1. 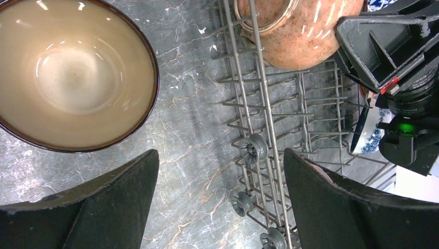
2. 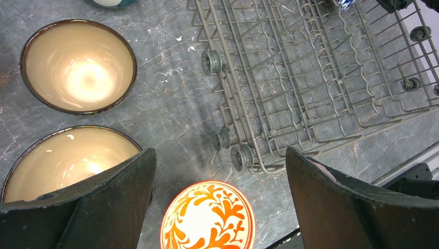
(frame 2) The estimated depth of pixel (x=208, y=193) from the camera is 29.6 centimeters.
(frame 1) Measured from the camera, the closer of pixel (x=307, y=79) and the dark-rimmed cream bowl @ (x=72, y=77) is the dark-rimmed cream bowl @ (x=72, y=77).
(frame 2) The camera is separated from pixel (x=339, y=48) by 47.4 centimeters.
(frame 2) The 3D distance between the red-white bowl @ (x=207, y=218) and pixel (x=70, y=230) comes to 25.5 centimeters.
